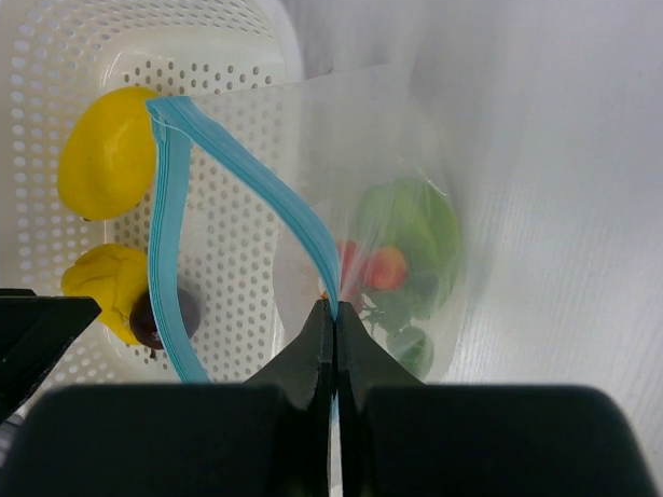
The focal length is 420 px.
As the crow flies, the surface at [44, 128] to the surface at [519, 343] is 39.0 centimetres.
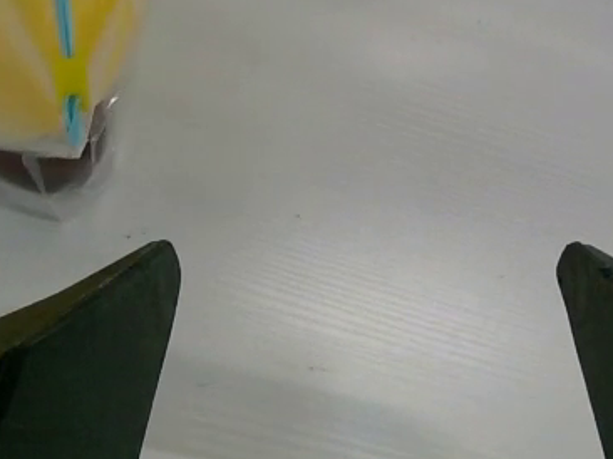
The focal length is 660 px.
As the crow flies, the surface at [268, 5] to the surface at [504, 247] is 18.1 centimetres.
